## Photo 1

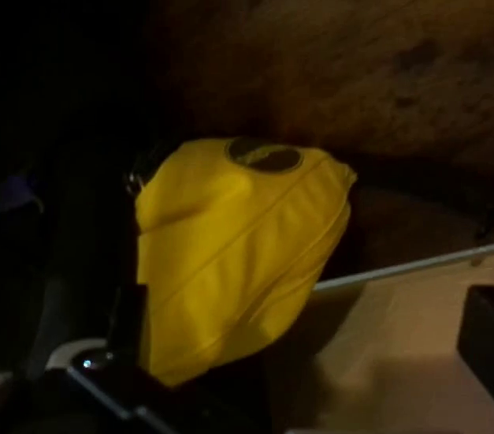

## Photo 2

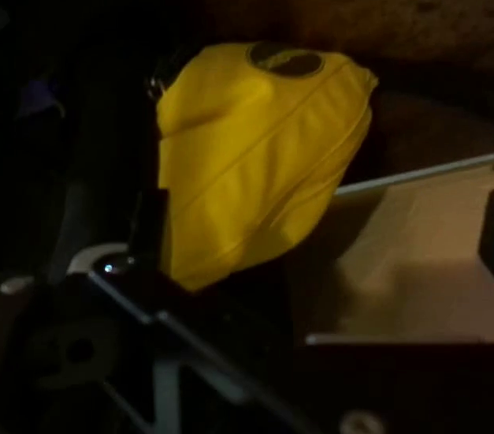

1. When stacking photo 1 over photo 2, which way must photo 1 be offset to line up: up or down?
up
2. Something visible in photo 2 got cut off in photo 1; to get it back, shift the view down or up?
down
